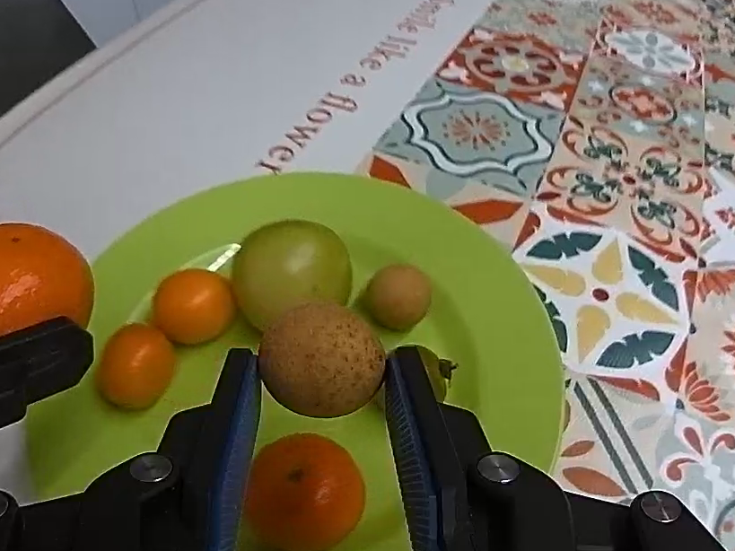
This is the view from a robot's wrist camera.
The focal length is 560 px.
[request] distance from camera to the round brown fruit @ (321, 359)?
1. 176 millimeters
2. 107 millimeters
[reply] 2
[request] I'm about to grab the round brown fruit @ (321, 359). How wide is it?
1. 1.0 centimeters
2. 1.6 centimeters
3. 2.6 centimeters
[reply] 3
